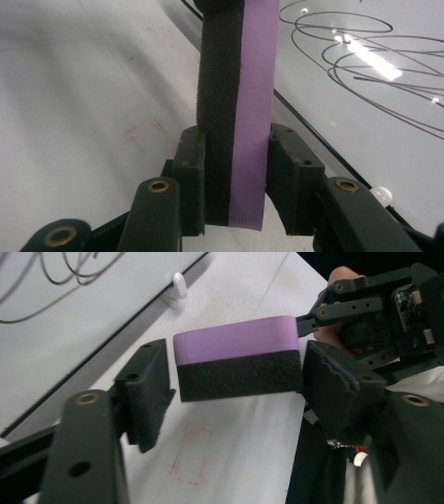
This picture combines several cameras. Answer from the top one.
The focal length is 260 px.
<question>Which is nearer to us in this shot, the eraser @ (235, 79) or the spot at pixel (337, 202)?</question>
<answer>the spot at pixel (337, 202)</answer>
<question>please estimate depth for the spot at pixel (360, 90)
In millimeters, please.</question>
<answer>180 millimeters</answer>
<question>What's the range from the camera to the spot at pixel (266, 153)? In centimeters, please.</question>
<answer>9.6 centimeters</answer>
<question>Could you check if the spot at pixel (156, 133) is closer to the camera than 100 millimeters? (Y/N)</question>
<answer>N</answer>
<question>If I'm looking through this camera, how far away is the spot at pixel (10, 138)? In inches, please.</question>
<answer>6.1 inches</answer>
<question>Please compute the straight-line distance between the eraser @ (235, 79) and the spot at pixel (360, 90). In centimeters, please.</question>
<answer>12.5 centimeters</answer>
